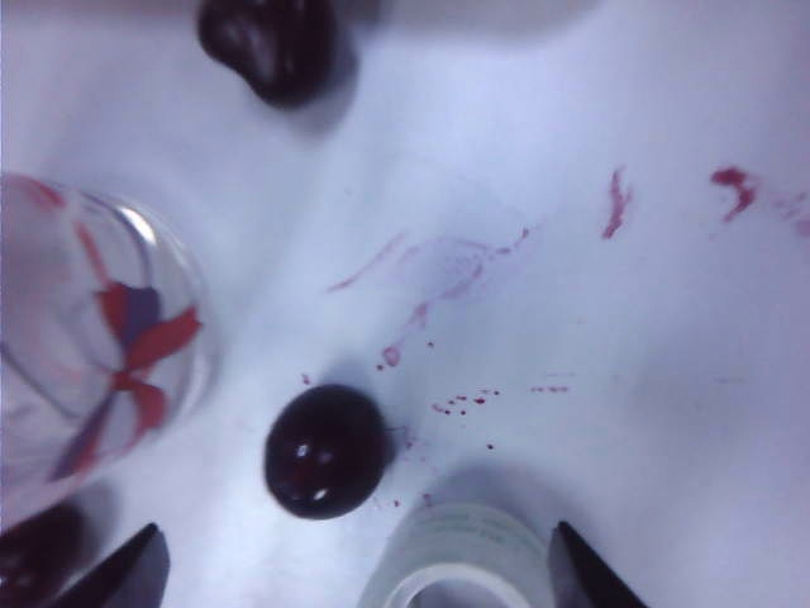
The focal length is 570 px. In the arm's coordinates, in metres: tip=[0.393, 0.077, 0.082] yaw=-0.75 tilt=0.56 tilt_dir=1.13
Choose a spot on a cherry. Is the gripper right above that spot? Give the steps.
Cherry: pixel (327, 446)
Spot straight below the gripper: (414, 450)
Gap right in the image ≈ -0.015 m
Gap up in the image ≈ 0.005 m
Image right, in the arm's axes = (cos(yaw), sin(yaw)) = (cos(-0.75), sin(-0.75)) = (0.732, -0.682)
Image up, in the arm's axes = (-sin(yaw), cos(yaw)) = (0.682, 0.732)
Move = gap right × image right + gap up × image up = -0.015 × (0.732, -0.682) + 0.005 × (0.682, 0.732) = (-0.008, 0.014) m
New position = tip + move = (0.393, 0.077) + (-0.008, 0.014) = (0.385, 0.091) m
Length of the move = √((-0.008)² + 0.014²) = 0.016 m
Lined up (within 0.02 m)? 0.016 < 0.02, so yes
